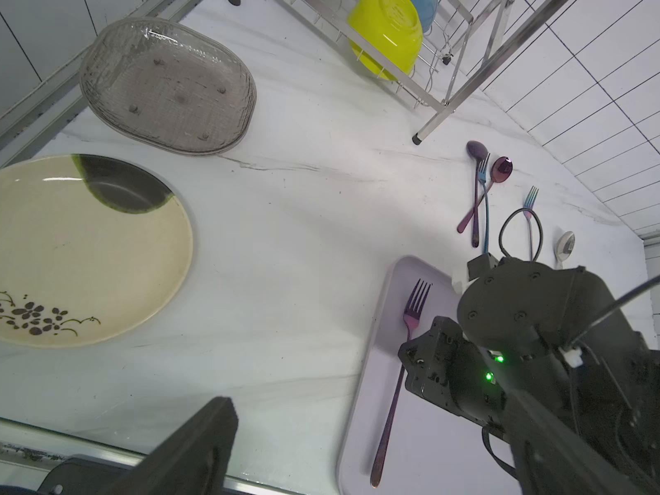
Find the distance between the spot at pixel (565,159) and the camera.

Roughly 61.6 centimeters.

I need the actual distance from the spot at pixel (565,159) to the spot at pixel (167,381), not the on-screen one.

Roughly 84.9 centimeters.

distance from camera to the spot at pixel (111,28)?

Roughly 28.8 centimeters.

